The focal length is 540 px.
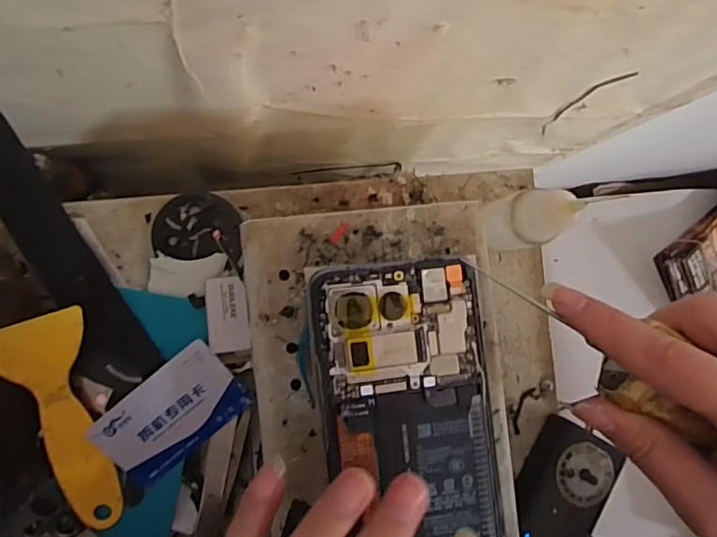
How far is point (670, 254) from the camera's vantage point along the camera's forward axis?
0.81m

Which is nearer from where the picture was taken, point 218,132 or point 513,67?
point 513,67

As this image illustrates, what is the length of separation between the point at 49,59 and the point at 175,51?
0.07 metres

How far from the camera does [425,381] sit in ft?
0.77

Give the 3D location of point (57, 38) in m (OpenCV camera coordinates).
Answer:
(-0.149, -0.114, 0.267)

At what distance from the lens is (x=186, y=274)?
0.35 metres

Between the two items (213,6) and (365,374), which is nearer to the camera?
(365,374)

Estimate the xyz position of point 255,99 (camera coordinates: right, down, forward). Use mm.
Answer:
(-68, -112, 357)

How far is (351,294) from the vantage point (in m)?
0.23

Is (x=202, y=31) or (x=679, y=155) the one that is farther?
(x=679, y=155)

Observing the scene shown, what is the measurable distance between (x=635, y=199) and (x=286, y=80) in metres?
0.72

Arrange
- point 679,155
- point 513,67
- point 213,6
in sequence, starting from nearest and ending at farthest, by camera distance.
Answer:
point 213,6
point 513,67
point 679,155

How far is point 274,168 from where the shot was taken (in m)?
0.55

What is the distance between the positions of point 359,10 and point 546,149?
0.40 meters

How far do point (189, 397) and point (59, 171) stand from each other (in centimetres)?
21.7

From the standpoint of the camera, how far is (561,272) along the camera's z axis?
2.949 ft

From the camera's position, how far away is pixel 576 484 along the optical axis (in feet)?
1.16

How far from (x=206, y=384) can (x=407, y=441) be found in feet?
0.51

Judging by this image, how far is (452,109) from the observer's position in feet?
1.39

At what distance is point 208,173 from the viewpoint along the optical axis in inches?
20.35

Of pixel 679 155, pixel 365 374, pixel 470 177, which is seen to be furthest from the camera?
pixel 679 155

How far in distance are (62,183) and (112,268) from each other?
0.12 m

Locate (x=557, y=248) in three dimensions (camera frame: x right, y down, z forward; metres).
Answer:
(0.332, -0.033, 0.900)
